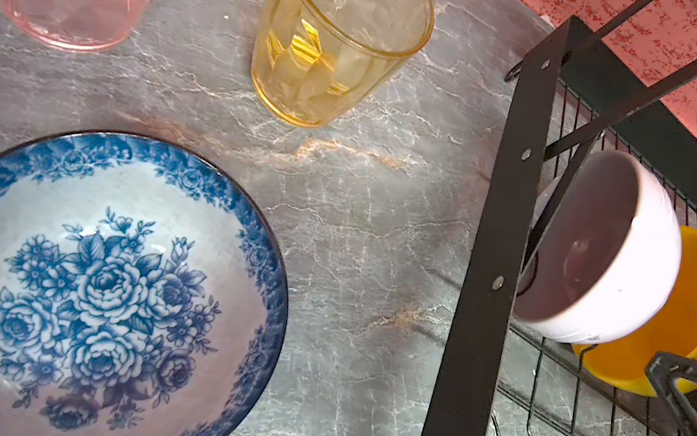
the surface at (255, 366) or the surface at (287, 192) nearer to camera I'd say the surface at (255, 366).
Report the depth difference of the surface at (314, 66) with respect to the surface at (74, 373). 0.040 m more distance.
What is the depth value of the surface at (652, 367)? It's 0.246 m away.
Are the camera and the surface at (335, 368) separated by more than 0.6 m? True or false? False
Give me the range from the camera to the surface at (438, 347). It's roughly 0.300 m from the lens.
Calculate the distance from the surface at (335, 368) to the surface at (74, 373). Around 0.118 m, point to point.
Say how far the surface at (255, 366) is from the surface at (652, 367). About 0.203 m apart.
